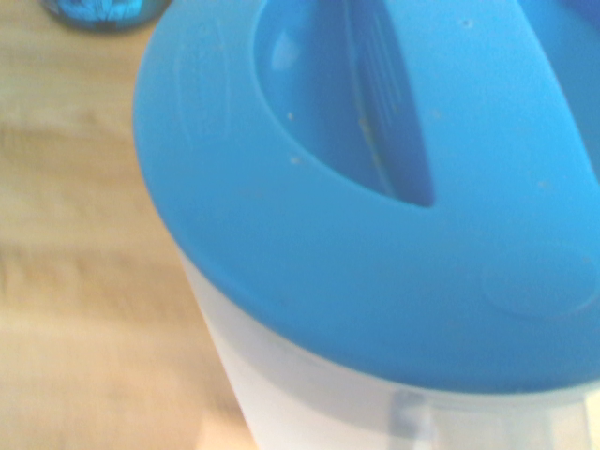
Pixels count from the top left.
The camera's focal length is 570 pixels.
What is the distance between the camera and point (66, 127)? Roughly is fine.
Answer:
It's about 424 mm away.
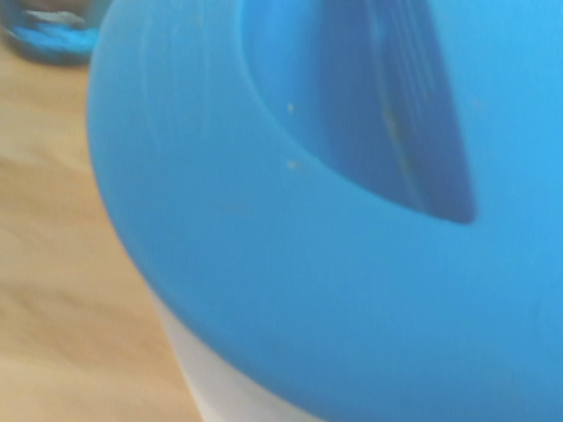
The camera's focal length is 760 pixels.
What is the distance between the camera and point (152, 378)? Roughly is fine.
Answer:
It's about 457 mm away.
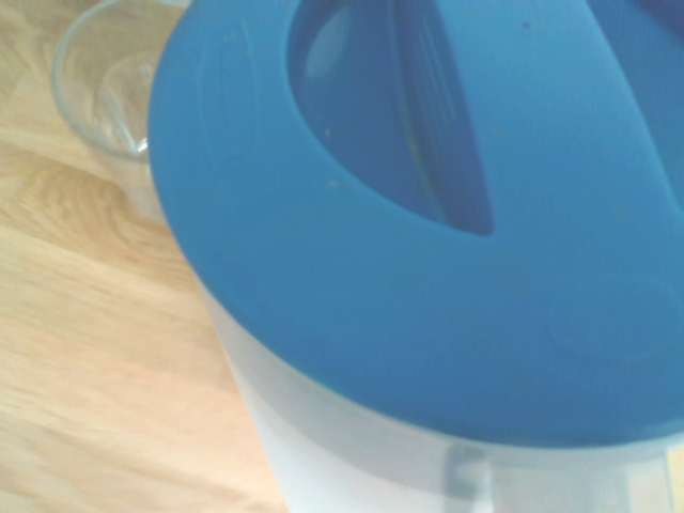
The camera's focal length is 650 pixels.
What is the distance between the camera and point (24, 130)? Roughly is fine.
Answer:
It's about 418 mm away.
